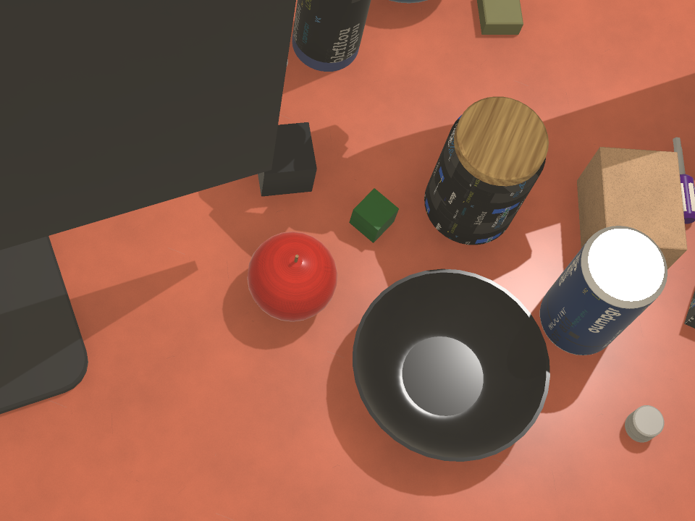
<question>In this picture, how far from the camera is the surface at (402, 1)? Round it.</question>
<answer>About 42 inches</answer>
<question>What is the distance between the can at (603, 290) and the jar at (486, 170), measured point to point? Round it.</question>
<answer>About 5 inches</answer>
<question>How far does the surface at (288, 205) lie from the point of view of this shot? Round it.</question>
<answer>About 40 inches</answer>
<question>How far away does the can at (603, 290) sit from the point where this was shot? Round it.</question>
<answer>About 35 inches</answer>
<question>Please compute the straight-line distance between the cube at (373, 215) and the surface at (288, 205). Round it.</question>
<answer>About 3 inches</answer>
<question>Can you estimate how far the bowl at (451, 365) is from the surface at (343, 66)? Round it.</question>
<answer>About 11 inches</answer>
